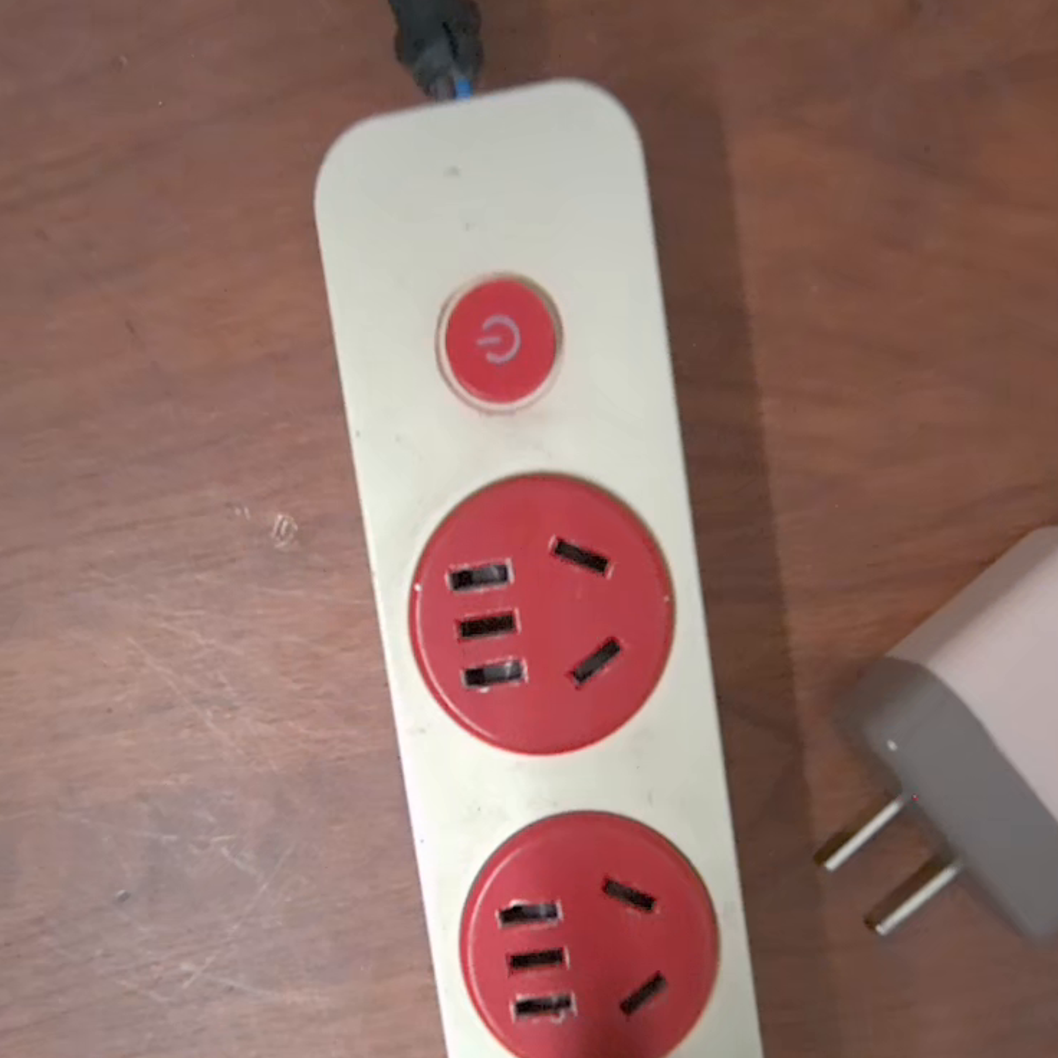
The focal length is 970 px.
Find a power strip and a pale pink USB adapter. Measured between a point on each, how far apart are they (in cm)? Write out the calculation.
Power strip: pixel (486, 213), depth ≈ 12.5 cm
Pale pink USB adapter: pixel (1051, 722), depth ≈ 12.9 cm
Gap in the image plane ≈ 9.7 cm
Depth gap = 12.9 - 12.5 = 0.4 cm
Straight-line distance = √(gap in the image plane² + depth gap²) = √(9.7² + 0.4²) = 9.7 cm
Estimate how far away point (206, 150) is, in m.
0.152
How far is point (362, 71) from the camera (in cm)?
15.0
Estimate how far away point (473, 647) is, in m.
0.128
